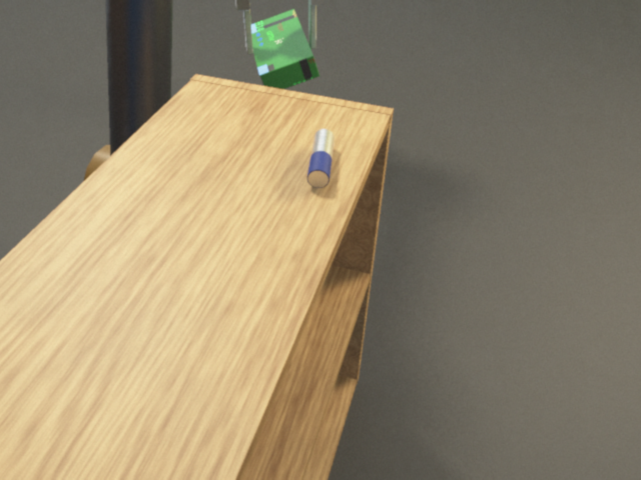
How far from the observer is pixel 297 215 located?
0.351 meters

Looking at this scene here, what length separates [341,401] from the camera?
25.59 inches

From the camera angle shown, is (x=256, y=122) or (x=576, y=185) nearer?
(x=256, y=122)

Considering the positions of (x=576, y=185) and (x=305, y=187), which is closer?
(x=305, y=187)

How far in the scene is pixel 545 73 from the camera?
1.328 meters

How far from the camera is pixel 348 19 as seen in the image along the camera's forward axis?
1.532 m

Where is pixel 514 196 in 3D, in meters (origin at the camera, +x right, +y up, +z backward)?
(0.322, 0.072, -0.968)

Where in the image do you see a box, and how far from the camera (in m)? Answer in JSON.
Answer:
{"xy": [282, 51], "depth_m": 0.958}

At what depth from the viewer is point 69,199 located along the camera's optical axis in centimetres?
35.5

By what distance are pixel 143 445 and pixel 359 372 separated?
45.9 centimetres

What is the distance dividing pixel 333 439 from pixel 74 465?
0.419 meters

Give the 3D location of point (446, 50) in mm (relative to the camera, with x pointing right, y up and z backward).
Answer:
(303, 457, -1405)

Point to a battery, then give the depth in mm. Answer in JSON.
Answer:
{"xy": [321, 159], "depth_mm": 372}

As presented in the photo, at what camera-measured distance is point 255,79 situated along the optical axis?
4.115 feet

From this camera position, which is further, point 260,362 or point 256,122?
point 256,122

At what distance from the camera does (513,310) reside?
30.51 inches

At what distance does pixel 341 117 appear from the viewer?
17.38 inches

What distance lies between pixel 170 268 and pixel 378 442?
397 millimetres
